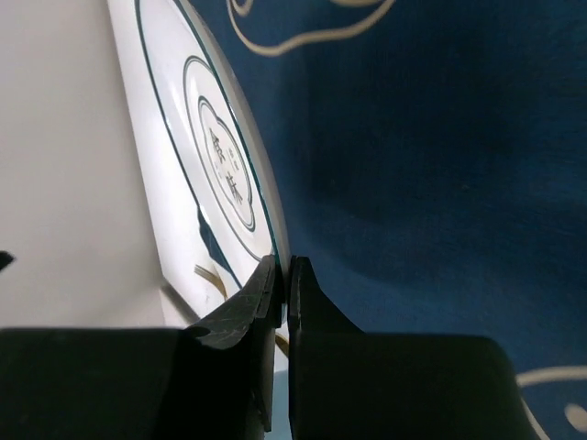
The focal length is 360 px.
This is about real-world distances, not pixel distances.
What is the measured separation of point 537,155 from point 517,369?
4.31 inches

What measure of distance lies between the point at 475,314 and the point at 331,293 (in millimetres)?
124

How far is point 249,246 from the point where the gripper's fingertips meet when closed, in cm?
8.0

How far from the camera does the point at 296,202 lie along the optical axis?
0.304m

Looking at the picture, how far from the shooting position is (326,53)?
0.777 ft

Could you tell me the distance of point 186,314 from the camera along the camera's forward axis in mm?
702

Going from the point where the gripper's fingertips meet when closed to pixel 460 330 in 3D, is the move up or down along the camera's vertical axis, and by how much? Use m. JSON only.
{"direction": "down", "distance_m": 0.046}

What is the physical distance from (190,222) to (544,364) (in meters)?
0.476

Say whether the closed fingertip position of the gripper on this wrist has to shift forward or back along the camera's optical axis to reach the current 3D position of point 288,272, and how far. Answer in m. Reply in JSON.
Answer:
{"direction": "back", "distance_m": 0.025}

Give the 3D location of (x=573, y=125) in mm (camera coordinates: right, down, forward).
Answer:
(107, -36, 140)

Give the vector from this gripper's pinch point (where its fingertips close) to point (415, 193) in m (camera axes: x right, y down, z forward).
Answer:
(0.071, -0.033, 0.058)

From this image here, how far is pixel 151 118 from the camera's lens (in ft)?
1.912

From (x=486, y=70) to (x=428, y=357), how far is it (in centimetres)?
16.7

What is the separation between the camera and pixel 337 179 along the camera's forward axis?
0.843 ft

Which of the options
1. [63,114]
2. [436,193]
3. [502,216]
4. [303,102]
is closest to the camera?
[502,216]

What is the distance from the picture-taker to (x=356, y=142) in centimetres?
23.4

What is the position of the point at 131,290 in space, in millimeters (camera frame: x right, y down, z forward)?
(-379, 162, 798)

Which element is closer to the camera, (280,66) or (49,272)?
(280,66)

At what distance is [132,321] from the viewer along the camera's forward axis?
0.818 metres

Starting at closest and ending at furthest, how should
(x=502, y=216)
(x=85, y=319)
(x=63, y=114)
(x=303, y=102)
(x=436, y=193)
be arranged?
1. (x=502, y=216)
2. (x=436, y=193)
3. (x=303, y=102)
4. (x=63, y=114)
5. (x=85, y=319)

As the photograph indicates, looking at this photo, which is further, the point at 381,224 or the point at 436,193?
the point at 381,224

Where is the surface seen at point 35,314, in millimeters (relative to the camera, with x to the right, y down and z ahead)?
(-521, 191, 696)

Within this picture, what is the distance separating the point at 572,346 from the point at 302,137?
208 mm

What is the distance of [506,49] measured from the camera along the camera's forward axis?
15.2cm

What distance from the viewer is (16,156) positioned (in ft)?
2.029

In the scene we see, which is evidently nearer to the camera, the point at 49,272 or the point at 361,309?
the point at 361,309

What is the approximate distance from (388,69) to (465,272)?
0.120 meters
